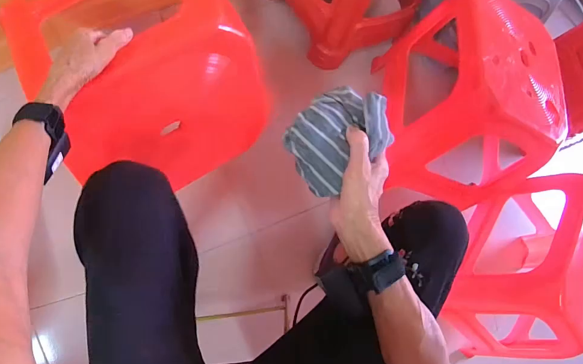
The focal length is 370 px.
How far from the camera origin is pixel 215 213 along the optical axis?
84.3 cm

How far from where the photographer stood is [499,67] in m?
0.559

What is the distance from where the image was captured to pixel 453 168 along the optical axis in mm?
1094

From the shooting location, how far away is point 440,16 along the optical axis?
0.715 m

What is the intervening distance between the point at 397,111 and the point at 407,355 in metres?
0.585

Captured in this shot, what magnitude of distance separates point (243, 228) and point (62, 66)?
0.569 meters

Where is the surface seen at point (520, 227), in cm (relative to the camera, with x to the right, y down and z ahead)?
(71.7, 14.5, 98.3)

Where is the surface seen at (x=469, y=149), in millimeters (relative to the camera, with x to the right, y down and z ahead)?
(541, -90, 1025)

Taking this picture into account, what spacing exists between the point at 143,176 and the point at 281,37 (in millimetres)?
788

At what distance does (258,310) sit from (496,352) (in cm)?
62.9

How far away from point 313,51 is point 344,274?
71.0 centimetres

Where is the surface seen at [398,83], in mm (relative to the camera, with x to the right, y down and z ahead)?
(265, -230, 846)

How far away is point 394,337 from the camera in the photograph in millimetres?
373

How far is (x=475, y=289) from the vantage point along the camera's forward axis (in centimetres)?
72.8

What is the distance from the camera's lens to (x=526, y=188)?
68.9 centimetres

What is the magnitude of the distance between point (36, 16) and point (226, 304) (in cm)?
71.4

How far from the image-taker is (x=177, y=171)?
0.534m

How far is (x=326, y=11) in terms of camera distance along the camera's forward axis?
82.5cm
